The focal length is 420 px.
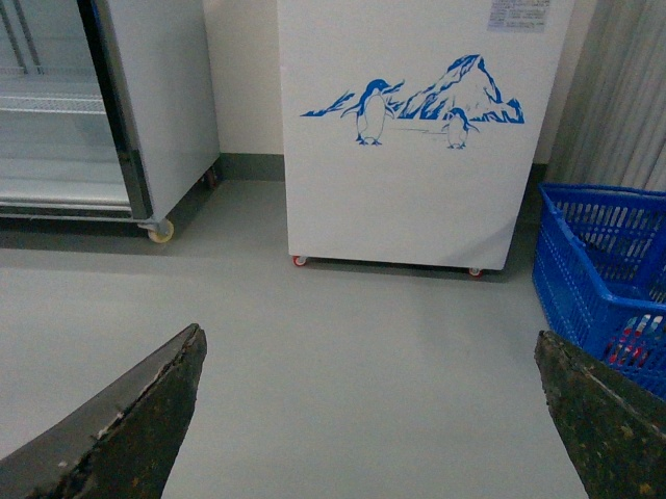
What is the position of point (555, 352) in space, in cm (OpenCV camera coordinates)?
(5.0, 2.2, 9.2)

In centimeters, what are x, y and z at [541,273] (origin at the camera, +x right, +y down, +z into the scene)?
(42.9, 3.8, 84.7)

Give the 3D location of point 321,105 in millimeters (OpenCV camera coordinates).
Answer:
(-23, -295, 813)

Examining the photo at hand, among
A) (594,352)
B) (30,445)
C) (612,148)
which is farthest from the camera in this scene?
(612,148)

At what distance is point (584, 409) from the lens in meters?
0.082

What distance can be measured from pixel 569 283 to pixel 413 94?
1.483 ft

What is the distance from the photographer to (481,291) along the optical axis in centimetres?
93.5

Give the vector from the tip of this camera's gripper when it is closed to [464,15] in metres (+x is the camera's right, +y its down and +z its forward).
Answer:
(0.217, -0.433, 0.602)

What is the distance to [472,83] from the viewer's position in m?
0.760

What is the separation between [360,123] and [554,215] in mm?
412

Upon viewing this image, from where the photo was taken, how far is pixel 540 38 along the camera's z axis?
27.97 inches

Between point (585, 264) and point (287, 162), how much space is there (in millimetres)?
591

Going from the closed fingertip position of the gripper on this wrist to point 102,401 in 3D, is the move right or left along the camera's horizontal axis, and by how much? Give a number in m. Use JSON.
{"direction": "left", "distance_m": 0.049}

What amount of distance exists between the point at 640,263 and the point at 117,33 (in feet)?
3.979

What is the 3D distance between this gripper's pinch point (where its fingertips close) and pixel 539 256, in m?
0.846

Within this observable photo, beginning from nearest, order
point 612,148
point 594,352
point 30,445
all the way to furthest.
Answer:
point 30,445, point 594,352, point 612,148

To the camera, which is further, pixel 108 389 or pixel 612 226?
pixel 612 226

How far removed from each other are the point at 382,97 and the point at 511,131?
25.8cm

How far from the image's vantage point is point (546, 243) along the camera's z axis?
0.807m

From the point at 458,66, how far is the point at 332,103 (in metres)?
0.240

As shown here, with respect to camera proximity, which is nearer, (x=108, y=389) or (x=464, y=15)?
(x=108, y=389)

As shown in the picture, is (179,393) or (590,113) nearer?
(179,393)

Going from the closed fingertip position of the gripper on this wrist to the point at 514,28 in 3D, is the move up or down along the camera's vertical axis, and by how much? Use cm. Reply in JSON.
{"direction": "up", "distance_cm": 41.2}

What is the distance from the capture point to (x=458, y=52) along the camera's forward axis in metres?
0.736

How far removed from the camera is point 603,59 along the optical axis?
1.073 meters

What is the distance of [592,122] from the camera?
3.606 ft

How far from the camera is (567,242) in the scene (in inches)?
29.56
